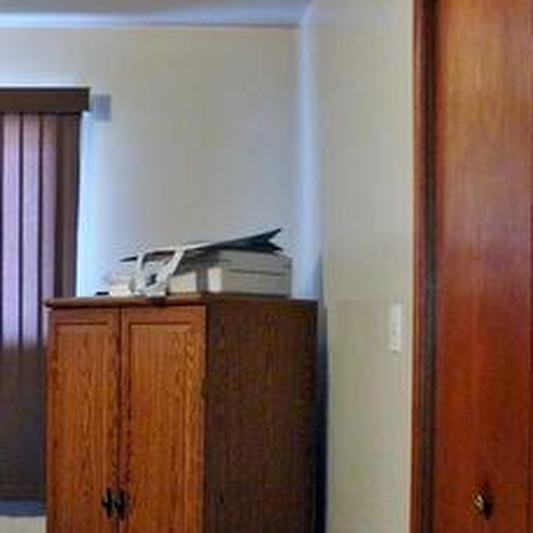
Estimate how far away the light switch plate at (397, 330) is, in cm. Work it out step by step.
Edge pixels: (396, 301), (396, 352)
Real span ≈ 12.3 cm
Apparent span = 352 − 301 = 51 px
Focal length ≈ 980 px
Distance = focal length × real span / apparent span = 980 × 12.3 / 51 = 236.4 cm
